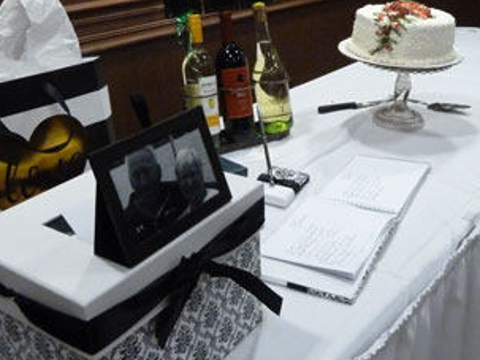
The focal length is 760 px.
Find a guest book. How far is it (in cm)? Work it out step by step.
Location: (342, 227)
Edges: (279, 283), (419, 162)
Size in the image = √((419 - 279)² + (283 - 162)²) = 185 px
Real size ≈ 27.2 cm
Depth = focal length × real size / size in the image = 760 × 27.2 / 185 = 111.7 cm
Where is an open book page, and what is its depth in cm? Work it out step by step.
Location: (328, 237)
Edges: (263, 245), (388, 229)
Size in the image = √((388 - 263)² + (245 - 229)²) = 126 px
Real size ≈ 18.3 cm
Depth = focal length × real size / size in the image = 760 × 18.3 / 126 = 110.4 cm
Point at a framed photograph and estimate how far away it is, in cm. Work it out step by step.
Location: (156, 187)
Edges: (97, 254), (208, 127)
Size in the image = √((208 - 97)² + (254 - 127)²) = 169 px
Real size ≈ 17.9 cm
Depth = focal length × real size / size in the image = 760 × 17.9 / 169 = 80.5 cm
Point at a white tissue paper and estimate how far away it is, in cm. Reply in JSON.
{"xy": [7, 38], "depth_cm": 102.4}
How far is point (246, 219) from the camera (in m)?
0.878
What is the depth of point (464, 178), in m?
1.309
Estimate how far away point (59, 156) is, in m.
1.028
